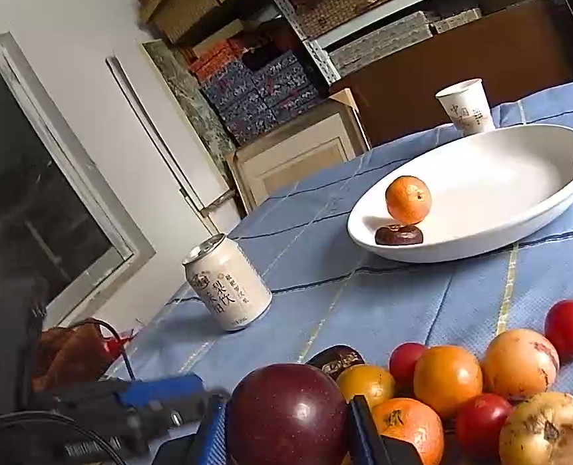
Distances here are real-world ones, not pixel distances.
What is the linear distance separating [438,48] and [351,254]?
1.111m

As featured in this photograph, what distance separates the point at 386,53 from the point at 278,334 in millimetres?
1305

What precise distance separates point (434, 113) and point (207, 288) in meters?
1.190

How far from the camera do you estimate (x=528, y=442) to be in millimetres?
118

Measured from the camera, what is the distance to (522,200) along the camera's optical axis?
33.0cm

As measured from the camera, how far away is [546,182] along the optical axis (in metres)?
0.330

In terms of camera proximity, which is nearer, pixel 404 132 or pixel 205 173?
pixel 404 132

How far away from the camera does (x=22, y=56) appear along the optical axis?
4.271ft

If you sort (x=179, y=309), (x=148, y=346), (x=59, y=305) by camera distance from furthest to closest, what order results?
1. (x=59, y=305)
2. (x=179, y=309)
3. (x=148, y=346)

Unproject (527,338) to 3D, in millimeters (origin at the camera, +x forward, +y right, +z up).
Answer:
(171, 118, -47)

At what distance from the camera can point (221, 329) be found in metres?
0.442

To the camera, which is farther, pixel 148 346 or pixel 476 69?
pixel 476 69

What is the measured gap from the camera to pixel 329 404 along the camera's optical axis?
0.103 meters

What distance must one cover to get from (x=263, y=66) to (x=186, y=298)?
4.710 feet

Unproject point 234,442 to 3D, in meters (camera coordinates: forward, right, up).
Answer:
(0.099, -0.014, -0.056)

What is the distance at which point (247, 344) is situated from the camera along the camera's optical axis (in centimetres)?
38.2

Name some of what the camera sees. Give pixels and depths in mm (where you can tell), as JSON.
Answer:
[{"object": "white plate", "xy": [540, 196]}, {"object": "dark red plum", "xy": [288, 423], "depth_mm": 97}]

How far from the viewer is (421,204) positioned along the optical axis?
1.228 ft
